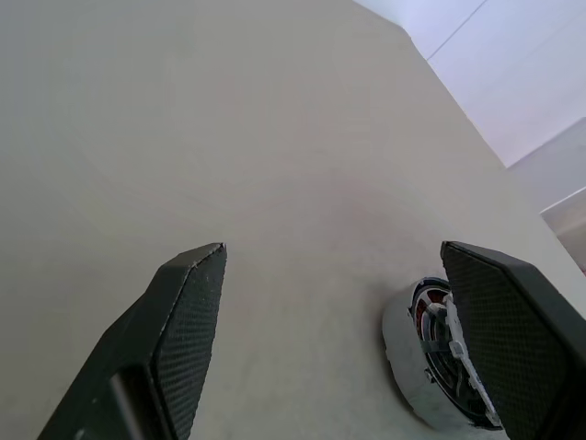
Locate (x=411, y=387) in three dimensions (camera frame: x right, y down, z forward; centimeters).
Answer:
(5.8, 8.3, 17.8)

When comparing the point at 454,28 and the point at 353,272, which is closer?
the point at 353,272

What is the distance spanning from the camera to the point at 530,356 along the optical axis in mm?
65

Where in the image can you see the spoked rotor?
(434, 326)

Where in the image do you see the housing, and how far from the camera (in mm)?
(415, 368), 178 mm

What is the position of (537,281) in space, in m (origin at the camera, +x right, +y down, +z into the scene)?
(0.048, 0.012, 0.071)

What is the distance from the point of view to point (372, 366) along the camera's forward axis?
0.602 ft

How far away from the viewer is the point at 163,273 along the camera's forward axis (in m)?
0.075

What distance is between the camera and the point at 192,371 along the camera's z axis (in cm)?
7.4

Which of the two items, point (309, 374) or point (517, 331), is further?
point (309, 374)

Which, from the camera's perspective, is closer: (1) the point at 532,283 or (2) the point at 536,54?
(1) the point at 532,283

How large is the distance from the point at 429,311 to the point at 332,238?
68 millimetres

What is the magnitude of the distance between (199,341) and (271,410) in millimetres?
78

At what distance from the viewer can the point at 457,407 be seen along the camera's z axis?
167mm

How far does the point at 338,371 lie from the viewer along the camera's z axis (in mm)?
171

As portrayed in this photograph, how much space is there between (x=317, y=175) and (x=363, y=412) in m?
0.148

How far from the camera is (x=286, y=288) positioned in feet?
0.591

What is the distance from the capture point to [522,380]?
6.7 centimetres
